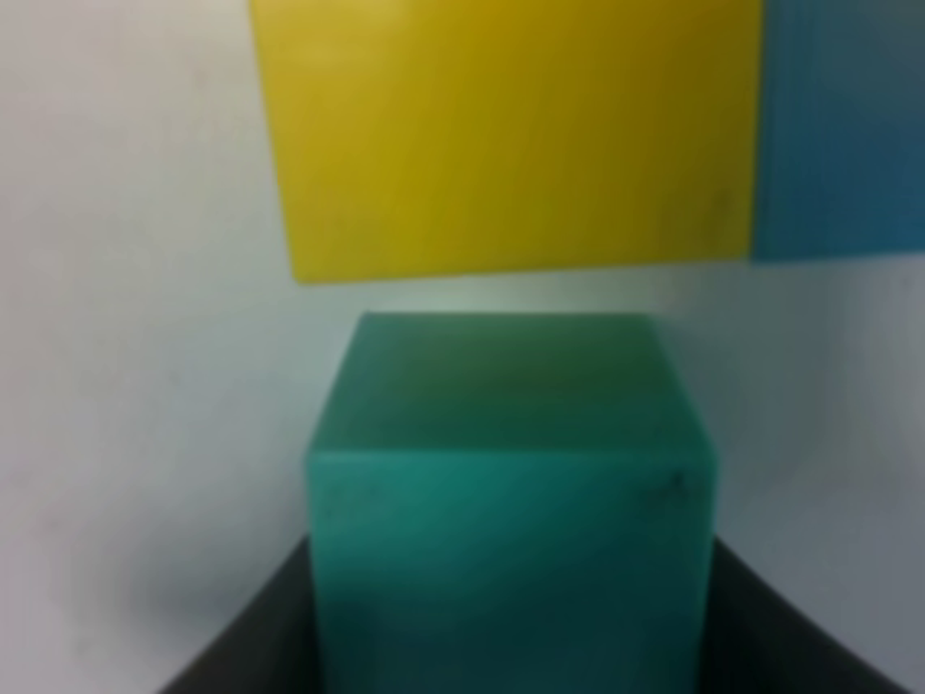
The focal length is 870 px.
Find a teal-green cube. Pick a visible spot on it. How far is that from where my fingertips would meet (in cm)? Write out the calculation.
Where the fingertips would meet: at (493, 576), depth ≈ 12.0 cm
Teal-green cube: at (512, 469), depth ≈ 9.1 cm
Forward = object depth - fingertip depth = 9.1 - 12.0 = -2.9 cm
Right of the fingertips ≈ 0.1 cm
Down from the fingertips ≈ -1.8 cm
Straight-line distance = √(forward² + right² + down²) = √((-2.9)² + 0.1² + (-1.8)²) = 3.4 cm
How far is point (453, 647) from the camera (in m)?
0.099
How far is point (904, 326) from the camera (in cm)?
12.3
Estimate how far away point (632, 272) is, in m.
0.120
